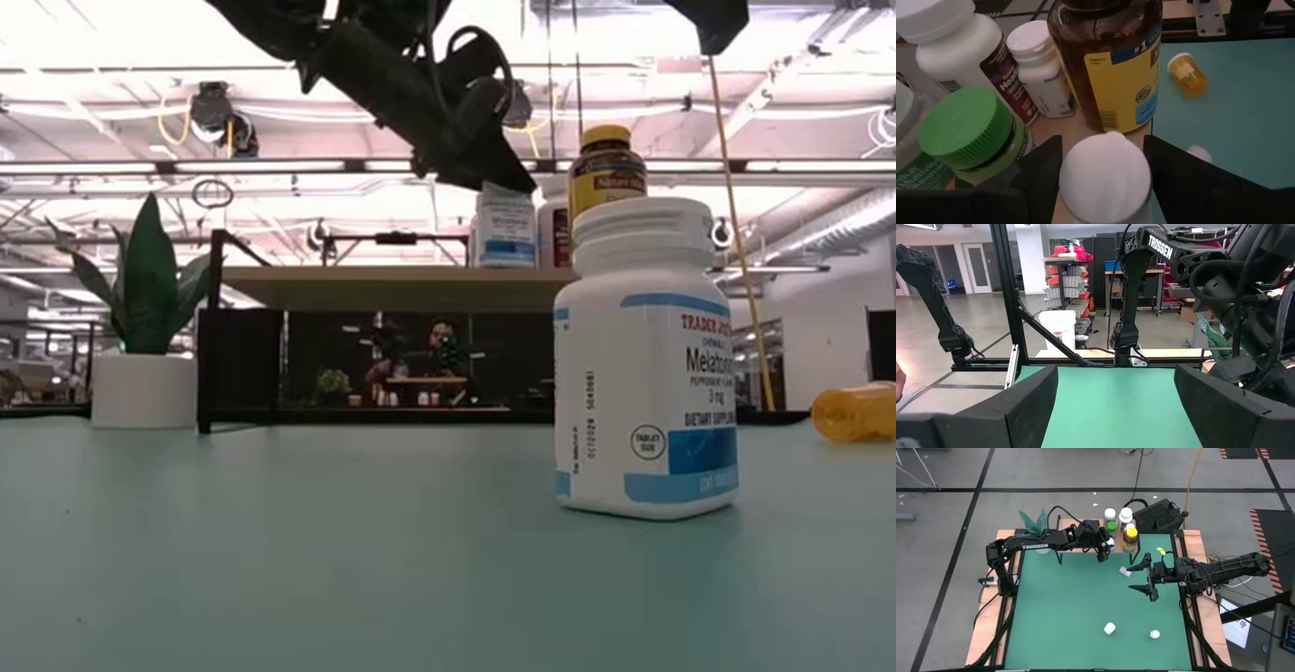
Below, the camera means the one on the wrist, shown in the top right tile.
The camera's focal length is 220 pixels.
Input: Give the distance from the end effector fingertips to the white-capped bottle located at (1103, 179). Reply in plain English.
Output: The gap from the gripper tips to the white-capped bottle located at (1103, 179) is around 0.032 meters.
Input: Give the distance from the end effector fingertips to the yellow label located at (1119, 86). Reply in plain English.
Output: The gap from the gripper tips to the yellow label located at (1119, 86) is around 0.045 meters.
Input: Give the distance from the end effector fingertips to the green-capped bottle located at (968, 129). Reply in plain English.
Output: The gap from the gripper tips to the green-capped bottle located at (968, 129) is around 0.068 meters.
